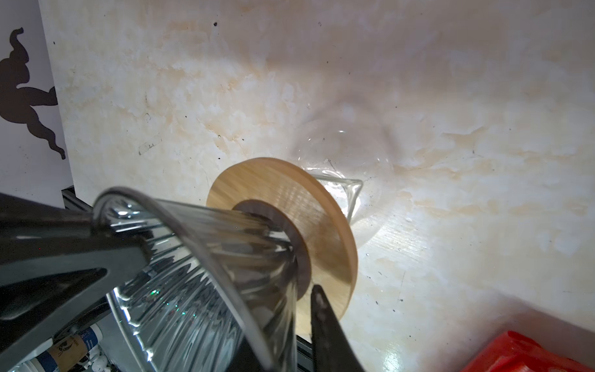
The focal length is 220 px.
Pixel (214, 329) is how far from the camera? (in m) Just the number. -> 0.127
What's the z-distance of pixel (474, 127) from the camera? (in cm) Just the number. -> 17.1
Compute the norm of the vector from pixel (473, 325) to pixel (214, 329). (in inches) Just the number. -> 9.1
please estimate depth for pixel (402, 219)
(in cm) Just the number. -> 21.3
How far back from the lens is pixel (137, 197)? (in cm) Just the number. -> 8.2
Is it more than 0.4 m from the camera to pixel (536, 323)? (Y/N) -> N
